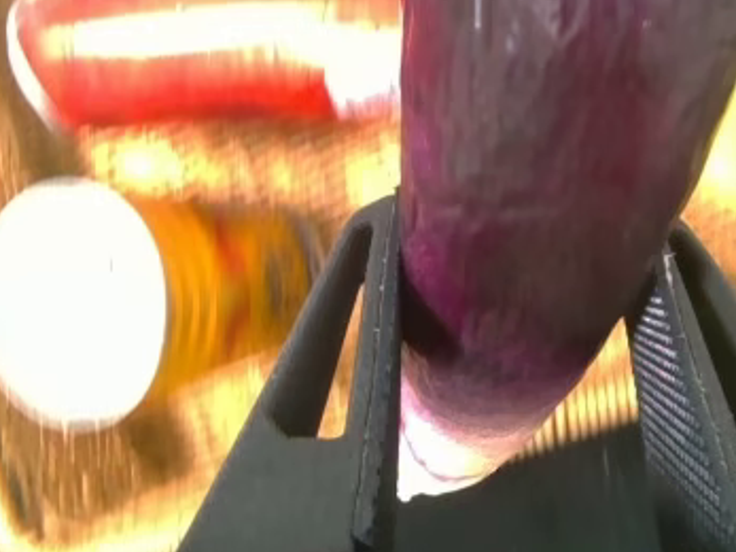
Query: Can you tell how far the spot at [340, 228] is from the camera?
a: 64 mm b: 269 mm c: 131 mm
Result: b: 269 mm
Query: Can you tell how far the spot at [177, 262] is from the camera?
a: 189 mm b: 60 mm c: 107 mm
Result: a: 189 mm
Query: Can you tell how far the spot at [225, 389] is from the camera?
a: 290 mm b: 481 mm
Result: a: 290 mm
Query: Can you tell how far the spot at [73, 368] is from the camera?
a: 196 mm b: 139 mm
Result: a: 196 mm
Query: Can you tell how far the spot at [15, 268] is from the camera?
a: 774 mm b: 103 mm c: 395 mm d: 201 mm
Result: d: 201 mm
